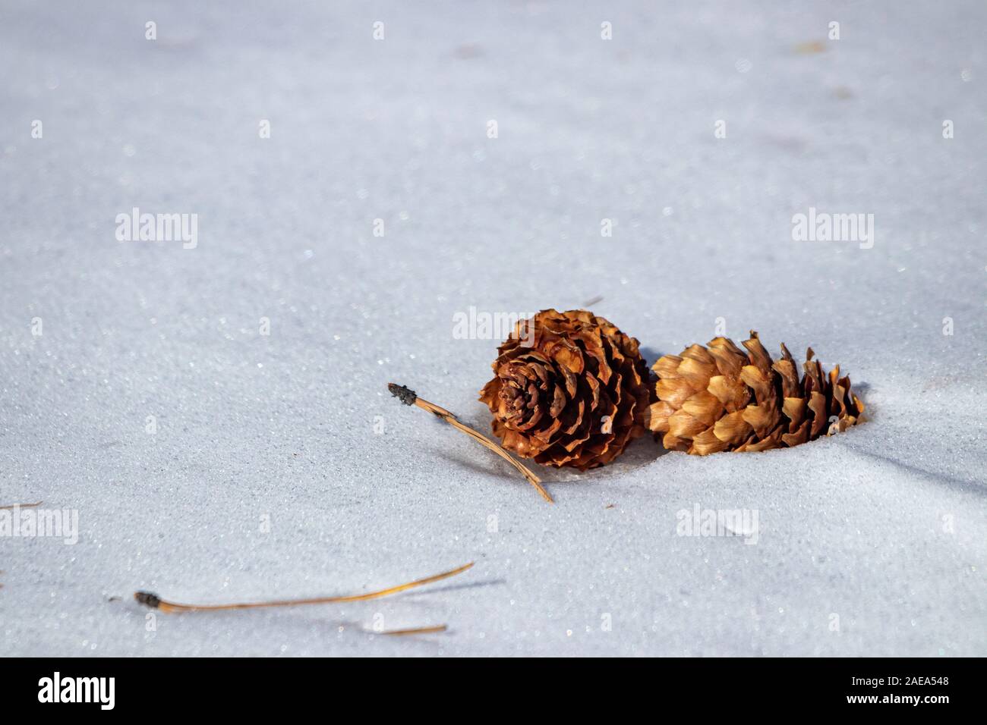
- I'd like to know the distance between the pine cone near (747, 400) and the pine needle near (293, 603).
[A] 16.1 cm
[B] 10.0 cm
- [B]
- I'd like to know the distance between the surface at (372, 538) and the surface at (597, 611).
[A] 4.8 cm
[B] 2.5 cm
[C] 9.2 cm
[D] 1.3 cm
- [A]
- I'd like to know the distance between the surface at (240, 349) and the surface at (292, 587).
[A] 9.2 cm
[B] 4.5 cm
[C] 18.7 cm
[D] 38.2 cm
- [A]
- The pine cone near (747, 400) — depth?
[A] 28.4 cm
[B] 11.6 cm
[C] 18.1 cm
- [A]
